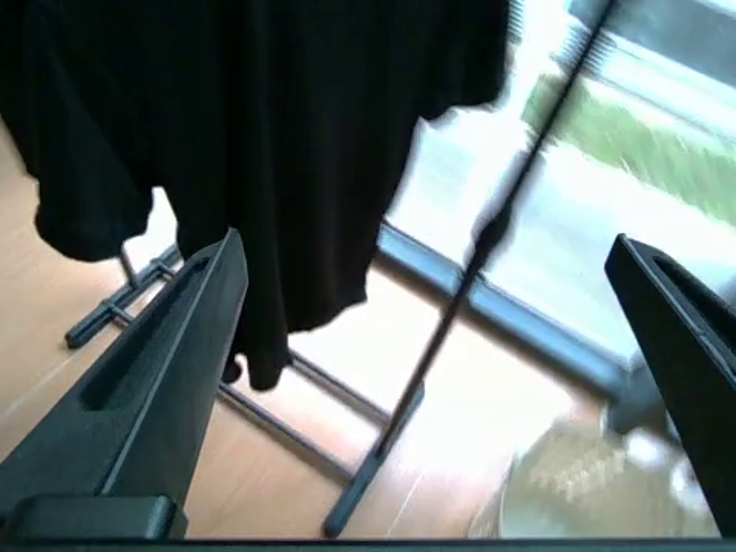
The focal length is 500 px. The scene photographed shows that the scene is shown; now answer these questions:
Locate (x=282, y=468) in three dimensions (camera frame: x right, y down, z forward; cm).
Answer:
(-19.2, 43.1, 111.3)

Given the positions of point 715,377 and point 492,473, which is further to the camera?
point 492,473

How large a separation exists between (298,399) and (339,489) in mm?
230

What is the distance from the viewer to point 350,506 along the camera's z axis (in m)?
1.067

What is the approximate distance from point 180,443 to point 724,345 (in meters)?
0.116

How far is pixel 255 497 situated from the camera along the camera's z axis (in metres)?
1.074

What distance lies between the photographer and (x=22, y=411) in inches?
42.57

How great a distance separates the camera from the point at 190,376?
11.0 cm

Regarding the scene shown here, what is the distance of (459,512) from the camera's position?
1124 mm

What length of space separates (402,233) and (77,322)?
0.881 meters

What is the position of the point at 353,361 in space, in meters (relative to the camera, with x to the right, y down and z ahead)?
(-0.040, 0.218, 1.270)

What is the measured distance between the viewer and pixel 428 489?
3.752 ft

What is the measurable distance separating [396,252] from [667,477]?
0.870 metres

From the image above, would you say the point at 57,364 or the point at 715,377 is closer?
the point at 715,377

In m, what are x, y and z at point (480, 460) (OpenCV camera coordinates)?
(0.272, 0.451, 1.194)

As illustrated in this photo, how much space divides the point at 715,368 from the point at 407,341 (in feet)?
4.040

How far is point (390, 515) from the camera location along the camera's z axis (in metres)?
1.103

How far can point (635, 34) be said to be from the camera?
2.429 feet

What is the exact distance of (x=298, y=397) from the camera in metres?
1.205

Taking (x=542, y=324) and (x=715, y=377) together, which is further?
(x=542, y=324)

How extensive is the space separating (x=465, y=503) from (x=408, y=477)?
144 mm
